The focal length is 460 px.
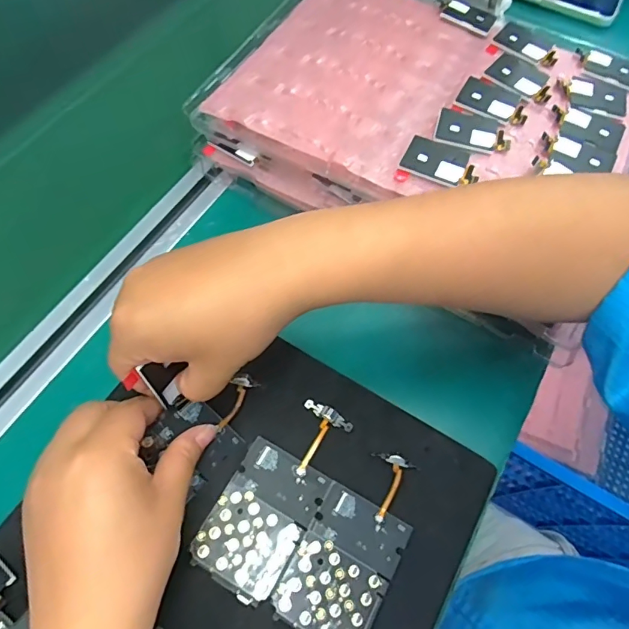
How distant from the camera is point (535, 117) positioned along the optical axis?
0.36 metres

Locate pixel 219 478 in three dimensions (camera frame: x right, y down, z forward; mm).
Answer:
(-59, 102, 291)

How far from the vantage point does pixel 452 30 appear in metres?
0.41

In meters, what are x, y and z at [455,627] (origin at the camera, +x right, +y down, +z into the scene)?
(0.108, 0.239, 0.347)

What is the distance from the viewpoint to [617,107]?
0.36 m

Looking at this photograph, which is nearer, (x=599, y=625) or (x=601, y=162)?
(x=599, y=625)

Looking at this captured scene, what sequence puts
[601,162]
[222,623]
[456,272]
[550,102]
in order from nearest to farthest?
[456,272]
[222,623]
[601,162]
[550,102]

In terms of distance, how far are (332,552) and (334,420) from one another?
7.8 cm

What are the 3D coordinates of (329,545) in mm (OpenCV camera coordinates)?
(9, 138, 275)

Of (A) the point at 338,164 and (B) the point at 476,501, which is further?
(A) the point at 338,164

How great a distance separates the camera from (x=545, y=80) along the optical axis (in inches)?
14.65

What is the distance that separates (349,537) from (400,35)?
1.356 ft

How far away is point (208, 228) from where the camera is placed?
389 mm

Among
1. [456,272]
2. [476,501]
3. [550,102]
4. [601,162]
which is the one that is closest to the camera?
[456,272]

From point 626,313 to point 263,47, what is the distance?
359 mm

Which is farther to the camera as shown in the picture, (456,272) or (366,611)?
(366,611)

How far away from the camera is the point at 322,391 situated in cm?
31.7

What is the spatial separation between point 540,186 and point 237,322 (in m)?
0.16

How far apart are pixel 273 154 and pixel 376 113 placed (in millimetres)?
90

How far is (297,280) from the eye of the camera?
0.22 meters

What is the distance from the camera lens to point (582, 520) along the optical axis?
75.9 cm

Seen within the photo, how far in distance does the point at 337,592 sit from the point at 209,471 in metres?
0.10

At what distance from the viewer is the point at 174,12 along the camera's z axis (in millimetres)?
502
